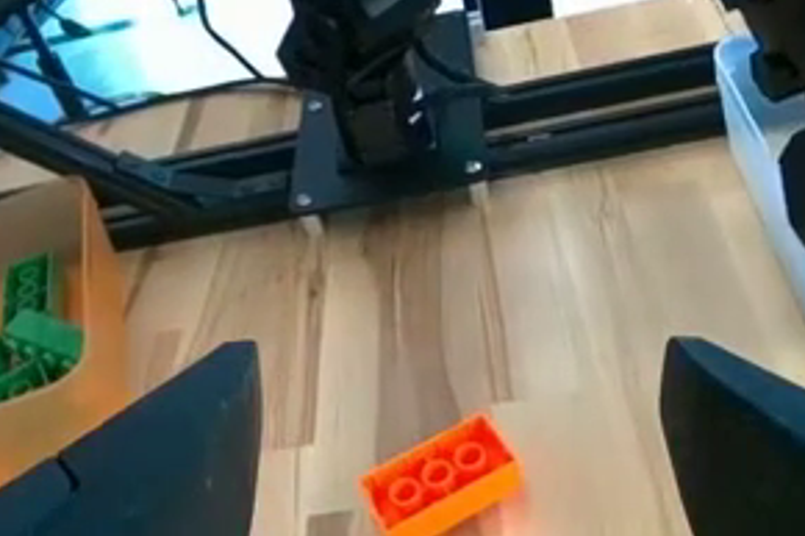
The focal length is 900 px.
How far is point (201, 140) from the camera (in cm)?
68.9
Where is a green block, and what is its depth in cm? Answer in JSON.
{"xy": [45, 340], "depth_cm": 50.4}
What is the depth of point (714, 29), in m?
0.639
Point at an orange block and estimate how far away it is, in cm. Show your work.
Position in the image: (453, 479)
Edges: (377, 518), (506, 448)
Apparent size = √((506 − 377)² + (518 − 448)²) = 147 px
Real size ≈ 6.5 cm
Distance from the camera = focal length × real size ÷ apparent size = 900 × 6.5 ÷ 147 = 39.8 cm
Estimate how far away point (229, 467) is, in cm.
8.9
